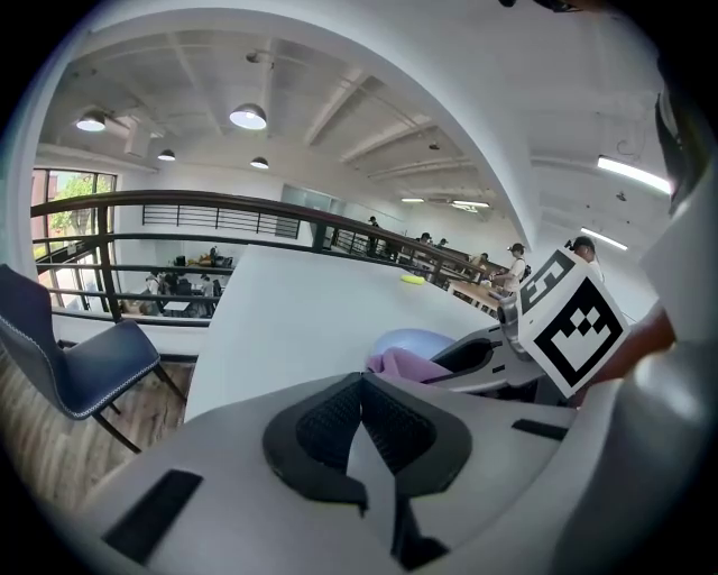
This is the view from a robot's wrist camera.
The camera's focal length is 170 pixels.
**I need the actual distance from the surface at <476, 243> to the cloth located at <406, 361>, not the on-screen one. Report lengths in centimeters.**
647.4

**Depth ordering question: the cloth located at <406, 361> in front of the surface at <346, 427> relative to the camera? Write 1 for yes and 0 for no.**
0

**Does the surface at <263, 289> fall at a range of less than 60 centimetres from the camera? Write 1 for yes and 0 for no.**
1

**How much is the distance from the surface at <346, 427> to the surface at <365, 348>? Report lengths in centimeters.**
19.1

